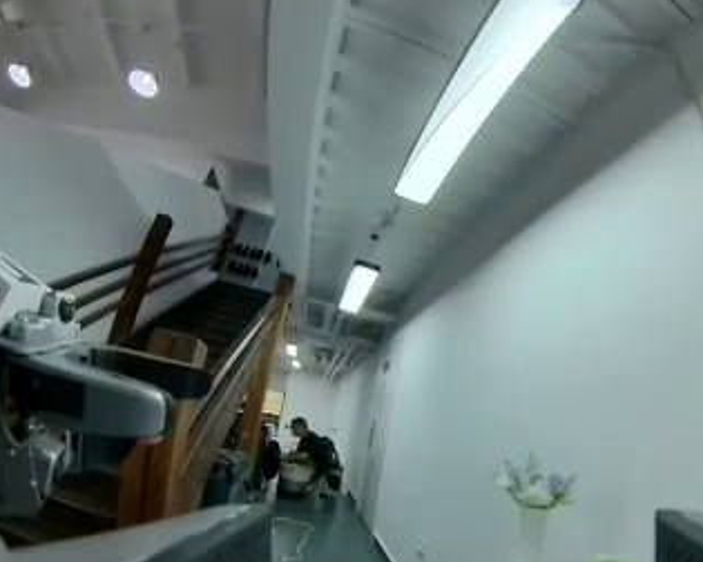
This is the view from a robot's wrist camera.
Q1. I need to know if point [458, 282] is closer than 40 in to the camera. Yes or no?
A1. No.

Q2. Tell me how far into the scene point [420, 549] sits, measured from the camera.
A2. 1593 mm.

